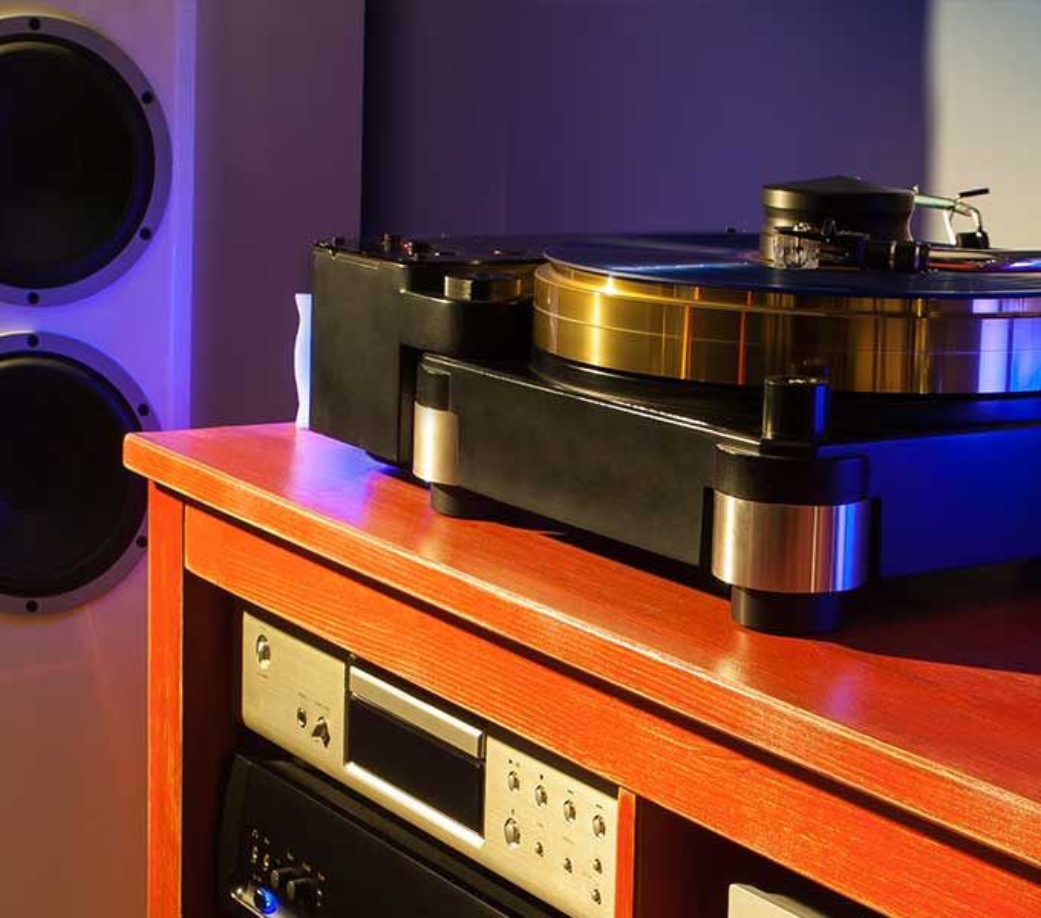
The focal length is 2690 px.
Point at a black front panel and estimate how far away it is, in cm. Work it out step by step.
Position in the image: (340, 857)
Edges: (224, 820), (551, 915)
Apparent size = √((551 - 224)² + (915 - 820)²) = 341 px
Actual size ≈ 27.0 cm
Depth = focal length · actual size / apparent size = 2690 · 27.0 / 341 = 213.0 cm
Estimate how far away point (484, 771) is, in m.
1.93
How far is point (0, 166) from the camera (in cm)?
304.0
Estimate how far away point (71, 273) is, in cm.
310.1
